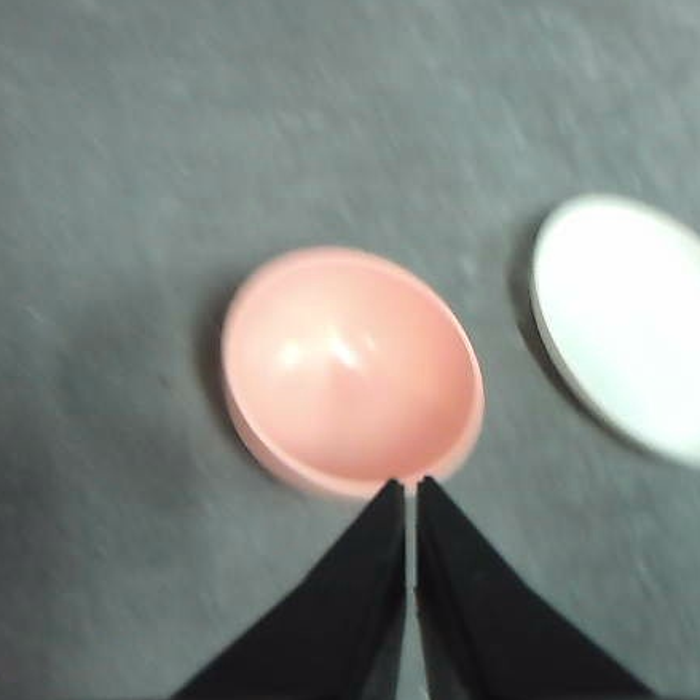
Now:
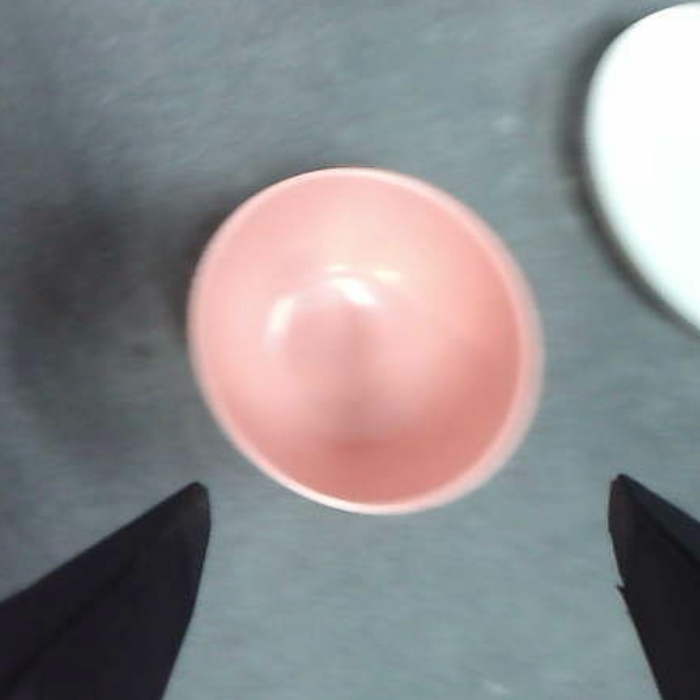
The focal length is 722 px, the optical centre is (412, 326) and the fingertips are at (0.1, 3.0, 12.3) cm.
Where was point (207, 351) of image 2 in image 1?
[233, 367]
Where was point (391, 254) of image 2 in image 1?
[376, 328]
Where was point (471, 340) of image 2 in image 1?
[429, 398]
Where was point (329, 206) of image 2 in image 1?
[335, 283]
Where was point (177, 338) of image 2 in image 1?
[196, 378]
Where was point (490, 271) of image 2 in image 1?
[452, 343]
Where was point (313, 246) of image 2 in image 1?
[318, 314]
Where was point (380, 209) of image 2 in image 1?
[373, 290]
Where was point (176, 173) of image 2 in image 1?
[216, 261]
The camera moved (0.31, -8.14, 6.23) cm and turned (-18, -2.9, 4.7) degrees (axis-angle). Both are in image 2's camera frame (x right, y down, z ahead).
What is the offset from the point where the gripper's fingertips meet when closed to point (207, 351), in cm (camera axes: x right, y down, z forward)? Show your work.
Same point in image 1: (233, 367)
Lens distortion: small
Without the rotation = (233, 367) rotated by (18, 2.9, -4.7) degrees = (262, 151)
Shift in y = 151 - 351 = -200 px
Pixels from centre = 151 - 326 = -175 px
Depth = (focal length · move down - pixels from centre · move ahead) / shift = (722 · (-8.14) - (-175) · 6.23) / (-200) = (-5877.08 - (-1090.25)) / (-200) = -4786.83 / (-200) = 23.9 cm
Right of the camera = (x - centre x) · depth / focal length = (207 - 412) · 23.9 / 722 = -6.8 cm
Down from the camera = (y - centre y) · depth / focal length = (351 - 326) · 23.9 / 722 = 0.8 cm
Offset = (right, down, depth) - fingertips = (-6.8, 0.8, 23.9) - (0.1, 3.0, 12.3) = (-6.9, -2.2, 11.6) cm
Between the fingers? no
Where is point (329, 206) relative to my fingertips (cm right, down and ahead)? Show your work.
Same point in image 1: (335, 283)
Lens distortion: small
Without the rotation = (335, 283) rotated by (18, 2.9, -4.7) degrees = (355, 50)
Shift in y = 50 - 206 = -156 px
Pixels from centre = 50 - 326 = -276 px
Depth = (focal length · move down - pixels from centre · move ahead) / shift = (722 · (-8.14) - (-276) · 6.23) / (-156) = (-5877.08 - (-1719.48)) / (-156) = -4157.6 / (-156) = 26.7 cm
Right of the camera = (x - centre x) · depth / focal length = (329 - 412) · 26.7 / 722 = -3.1 cm
Down from the camera = (y - centre y) · depth / focal length = (206 - 326) · 26.7 / 722 = -4.4 cm
Offset = (right, down, depth) - fingertips = (-3.1, -4.4, 26.7) - (0.1, 3.0, 12.3) = (-3.2, -7.4, 14.4) cm
Between the fingers? no
